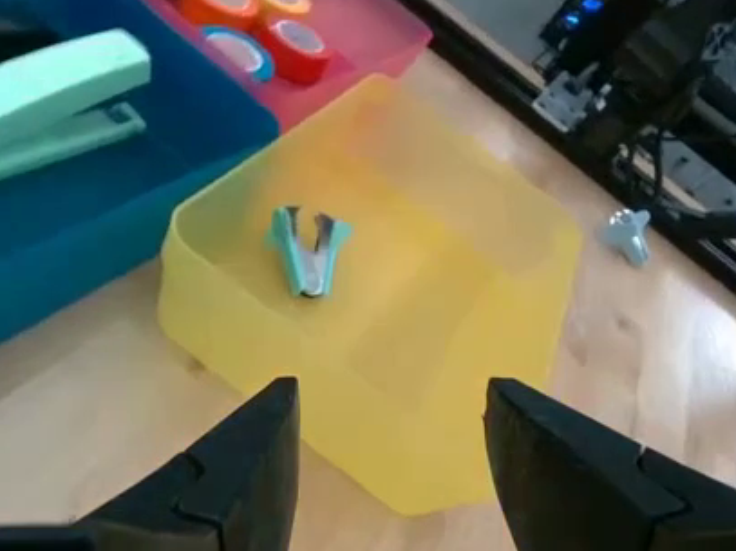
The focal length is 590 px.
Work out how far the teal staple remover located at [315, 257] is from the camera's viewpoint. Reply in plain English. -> The teal staple remover located at [315, 257] appears at a camera distance of 33.9 cm.
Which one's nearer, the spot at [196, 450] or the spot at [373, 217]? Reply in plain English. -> The nearer to the camera, of the spot at [196, 450] and the spot at [373, 217], is the spot at [196, 450].
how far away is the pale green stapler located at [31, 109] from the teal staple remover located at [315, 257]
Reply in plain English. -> The actual distance between the teal staple remover located at [315, 257] and the pale green stapler located at [31, 109] is close to 16.3 cm.
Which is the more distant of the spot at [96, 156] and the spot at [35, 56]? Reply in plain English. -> Ranking the spot at [96, 156] and the spot at [35, 56] by depth, the farther comes out as the spot at [96, 156].
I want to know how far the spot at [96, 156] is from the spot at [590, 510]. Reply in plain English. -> A string stretched from the spot at [96, 156] to the spot at [590, 510] would measure 33.4 cm.
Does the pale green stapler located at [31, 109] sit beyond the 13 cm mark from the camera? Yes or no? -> yes
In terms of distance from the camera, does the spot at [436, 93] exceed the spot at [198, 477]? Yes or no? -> yes
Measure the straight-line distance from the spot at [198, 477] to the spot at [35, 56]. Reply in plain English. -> Measured point to point, the spot at [198, 477] and the spot at [35, 56] are 29.2 cm apart.
